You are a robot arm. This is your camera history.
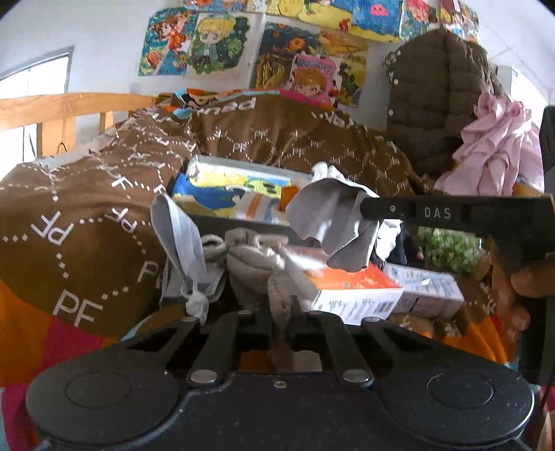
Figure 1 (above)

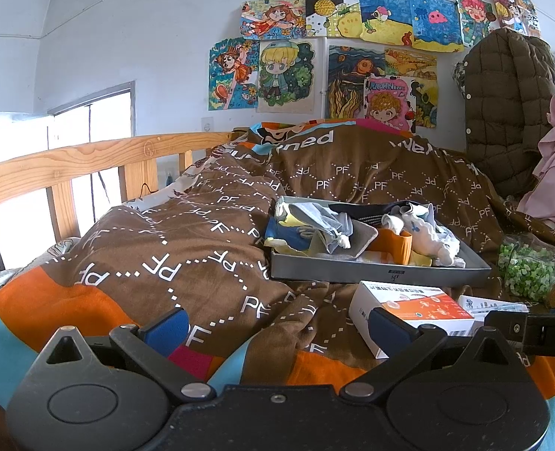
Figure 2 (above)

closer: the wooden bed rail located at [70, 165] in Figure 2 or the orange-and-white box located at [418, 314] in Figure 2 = orange-and-white box
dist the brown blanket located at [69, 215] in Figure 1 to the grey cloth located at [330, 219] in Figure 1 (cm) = 22.4
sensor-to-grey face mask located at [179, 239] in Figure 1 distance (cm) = 15.9
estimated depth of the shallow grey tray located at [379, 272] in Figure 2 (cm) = 34.4
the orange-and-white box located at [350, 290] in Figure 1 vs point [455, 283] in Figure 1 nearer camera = orange-and-white box located at [350, 290] in Figure 1
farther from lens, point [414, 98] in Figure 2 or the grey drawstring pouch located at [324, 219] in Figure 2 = point [414, 98] in Figure 2
